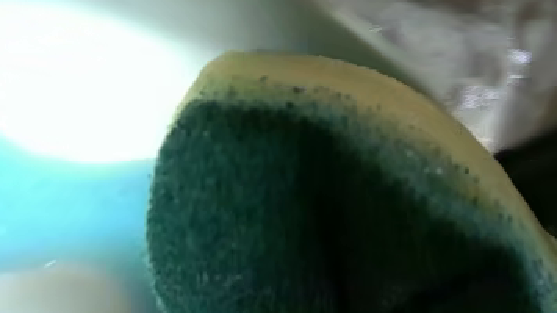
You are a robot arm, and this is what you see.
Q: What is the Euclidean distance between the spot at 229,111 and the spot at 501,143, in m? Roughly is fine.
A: 0.09 m.
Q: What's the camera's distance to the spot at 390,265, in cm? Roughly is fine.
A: 7 cm.
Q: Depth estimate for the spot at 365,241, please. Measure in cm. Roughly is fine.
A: 7 cm.
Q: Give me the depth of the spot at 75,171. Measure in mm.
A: 87 mm.
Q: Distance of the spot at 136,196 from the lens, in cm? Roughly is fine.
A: 9 cm.
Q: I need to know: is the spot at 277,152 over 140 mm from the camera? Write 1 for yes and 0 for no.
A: 0
